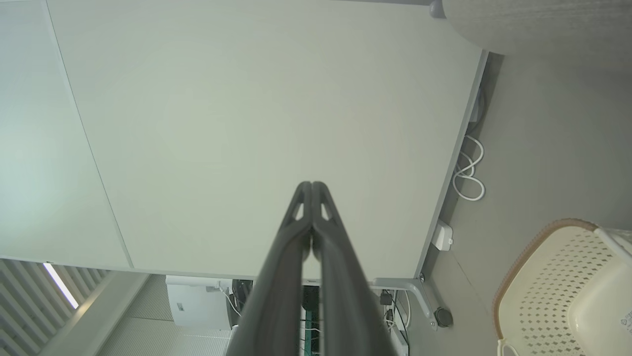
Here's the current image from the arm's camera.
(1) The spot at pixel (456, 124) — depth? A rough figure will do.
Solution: Seen from the camera, the spot at pixel (456, 124) lies at a depth of 71 cm.
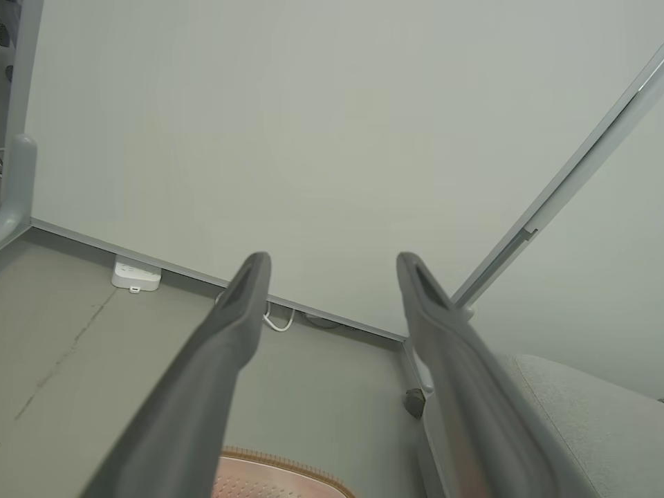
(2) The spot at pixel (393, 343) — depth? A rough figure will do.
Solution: Seen from the camera, the spot at pixel (393, 343) lies at a depth of 102 cm.
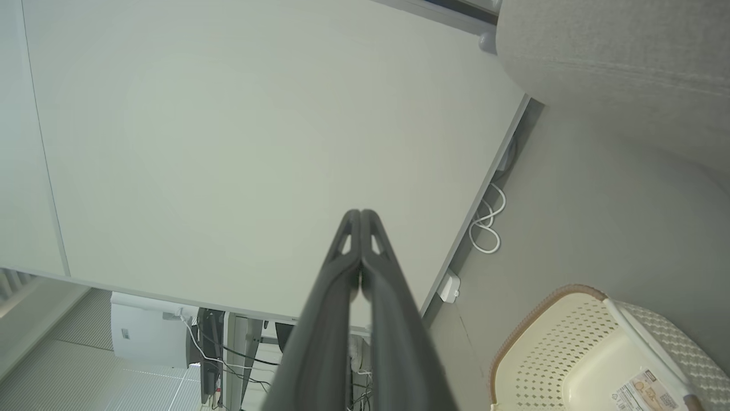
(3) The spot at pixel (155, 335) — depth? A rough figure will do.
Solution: Seen from the camera, the spot at pixel (155, 335) lies at a depth of 104 cm.
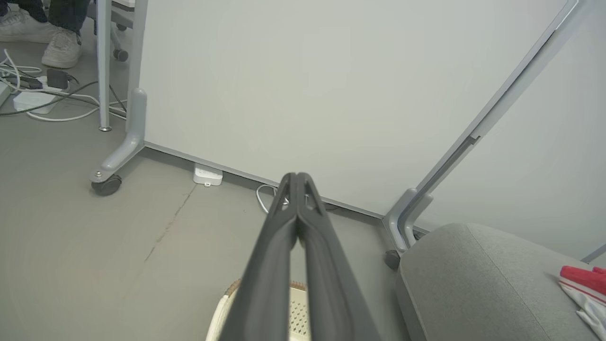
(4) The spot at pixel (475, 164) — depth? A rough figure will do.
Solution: Seen from the camera, the spot at pixel (475, 164) lies at a depth of 81 cm.
